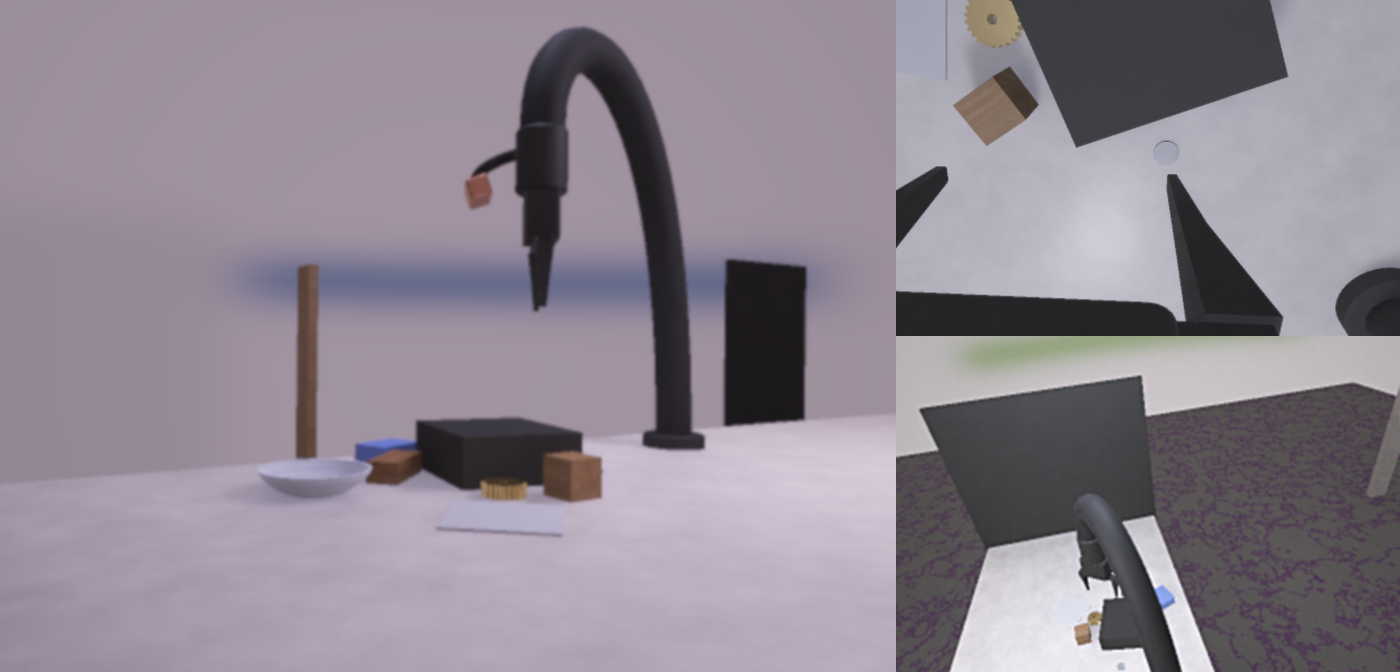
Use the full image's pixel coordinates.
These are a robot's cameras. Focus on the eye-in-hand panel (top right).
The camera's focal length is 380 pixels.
Measured at the fingertips, my distance to the cube near x=997, y=106 is 0.17 metres.
The approach depth from the fingertips to the coin near x=1166, y=152 is about 0.19 metres.
In the tool frame, the up-or-down offset from the tool line to the gear near x=985, y=19 is 0.04 metres up.
Measured left/right from the fingertips, the coin near x=1166, y=152 sits 0.06 metres to the right.
Relative to the camera, the gear near x=985, y=19 sits at a depth of 0.30 metres.
